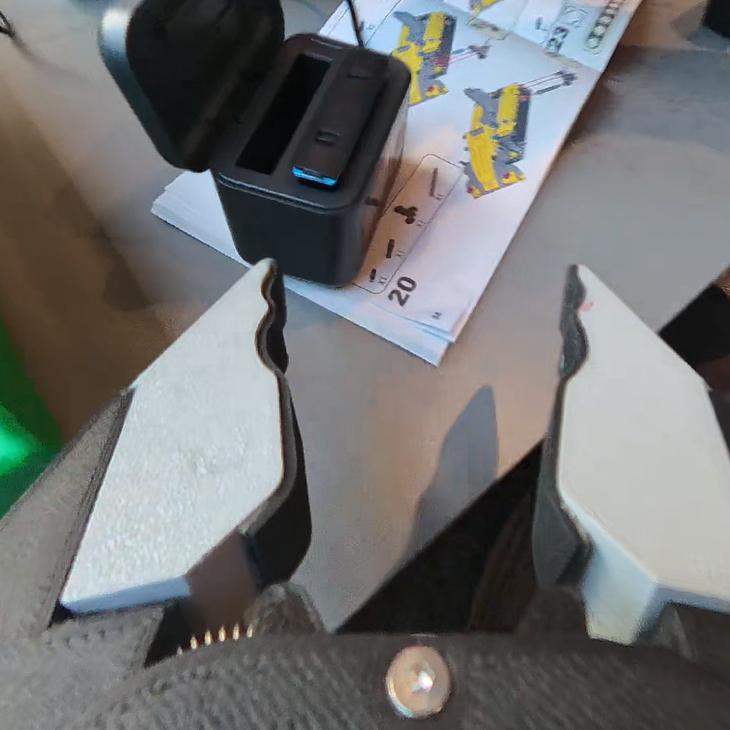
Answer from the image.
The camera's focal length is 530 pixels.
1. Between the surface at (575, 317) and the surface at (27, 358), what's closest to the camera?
the surface at (575, 317)
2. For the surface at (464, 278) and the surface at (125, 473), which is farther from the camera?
the surface at (464, 278)
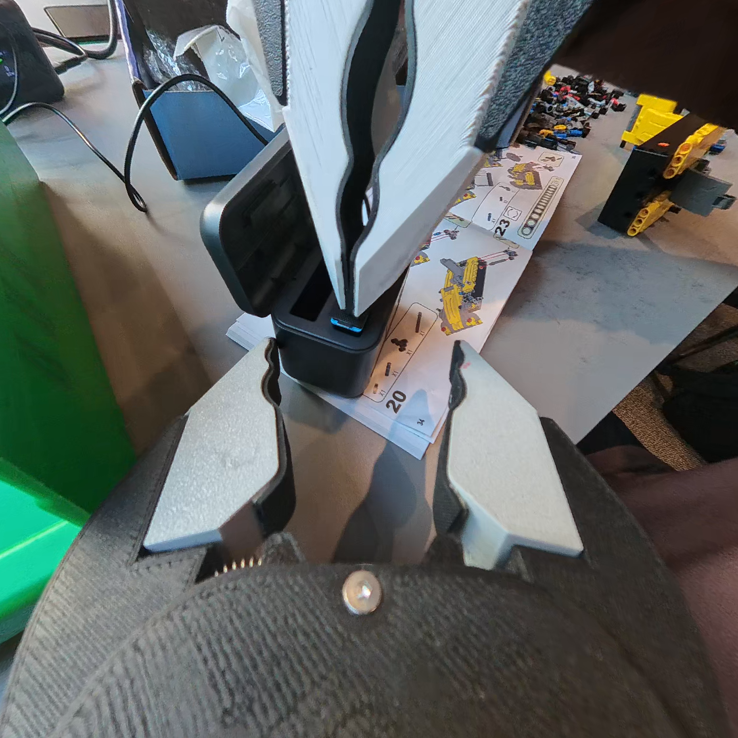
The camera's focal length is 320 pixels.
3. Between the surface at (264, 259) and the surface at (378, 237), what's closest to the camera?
the surface at (378, 237)
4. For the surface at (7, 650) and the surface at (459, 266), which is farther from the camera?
the surface at (459, 266)
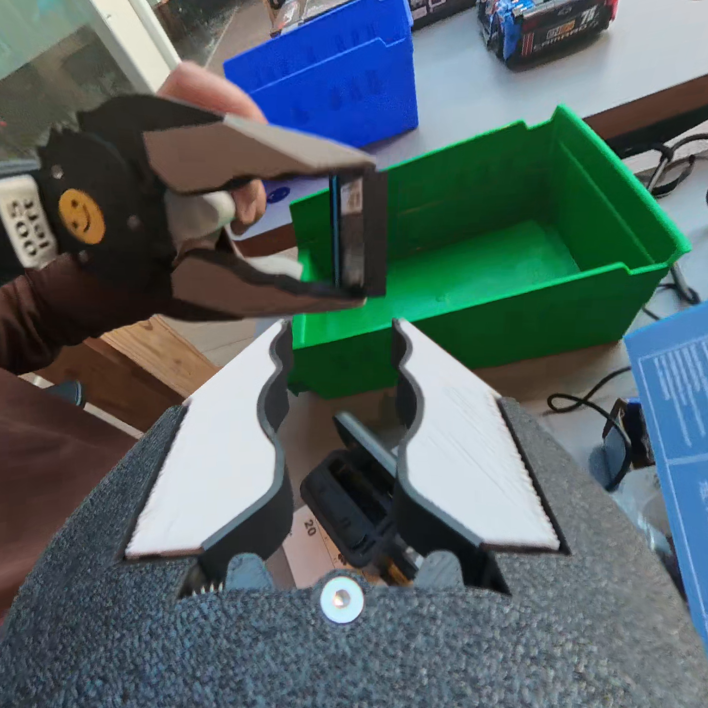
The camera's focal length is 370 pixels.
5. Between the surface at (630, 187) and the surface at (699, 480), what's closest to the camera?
the surface at (699, 480)
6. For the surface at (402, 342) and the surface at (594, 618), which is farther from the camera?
the surface at (402, 342)
